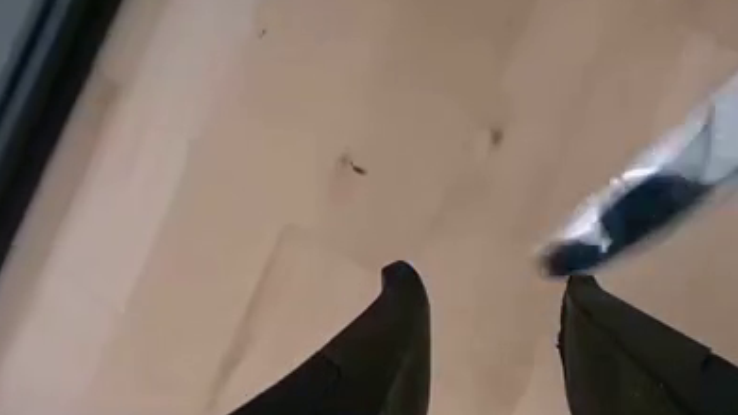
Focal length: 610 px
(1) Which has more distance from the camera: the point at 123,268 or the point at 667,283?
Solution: the point at 123,268
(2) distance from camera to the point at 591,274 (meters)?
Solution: 0.163 meters
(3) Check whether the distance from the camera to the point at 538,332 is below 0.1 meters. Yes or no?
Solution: no
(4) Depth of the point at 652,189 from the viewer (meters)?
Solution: 0.158 meters
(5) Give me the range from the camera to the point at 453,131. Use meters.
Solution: 0.185 meters
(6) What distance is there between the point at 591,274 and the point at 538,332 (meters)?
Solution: 0.022 meters
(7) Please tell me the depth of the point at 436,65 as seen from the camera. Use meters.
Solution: 0.190 meters
